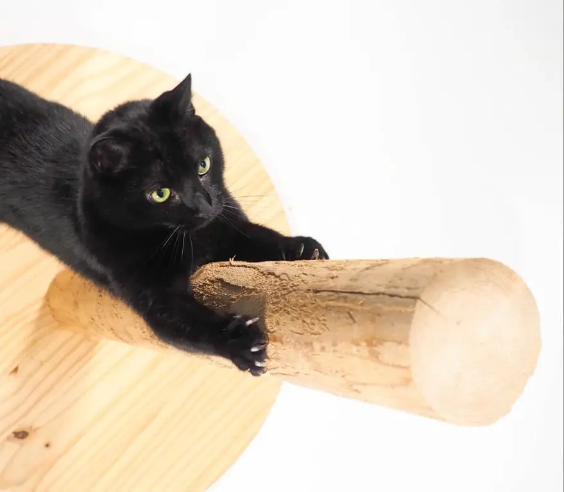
<question>Please check if the wooden log's width goes beyond 20 cm. (yes/no)</question>
<answer>No.</answer>
<question>What's the depth of the wooden log in this frame in cm? Number only.</question>
<answer>61.7</answer>
